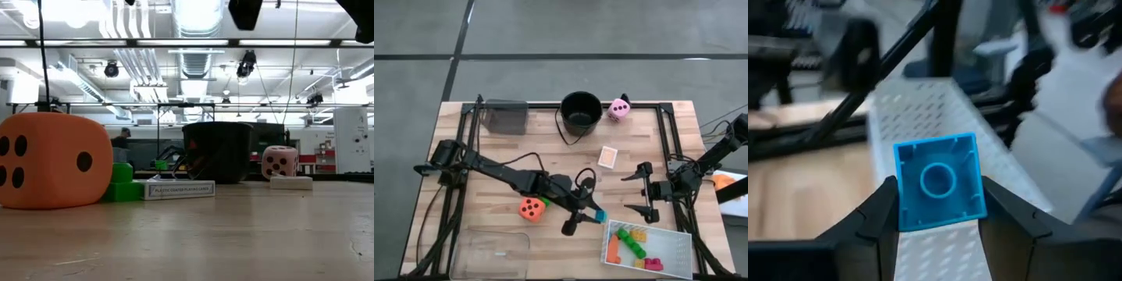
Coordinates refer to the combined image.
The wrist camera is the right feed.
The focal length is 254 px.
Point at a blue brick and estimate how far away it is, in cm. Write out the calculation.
Pixel: (937, 181)
Opposite edges: (931, 138), (943, 225)
Span in the image = sqrt((943 - 931)^2 + (225 - 138)^2) = 88 px
Actual span ≈ 3.0 cm
Distance from the camera = focal length * actual span / span in the image = 254 * 3.0 / 88 = 8.7 cm
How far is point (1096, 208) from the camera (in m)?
0.735
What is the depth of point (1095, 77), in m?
2.561
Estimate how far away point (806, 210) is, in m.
0.344
